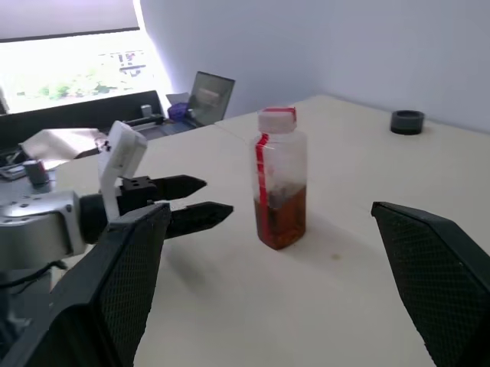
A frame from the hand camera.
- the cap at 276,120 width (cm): 4
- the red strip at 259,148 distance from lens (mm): 297
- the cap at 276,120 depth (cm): 28
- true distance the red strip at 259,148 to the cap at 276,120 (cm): 3
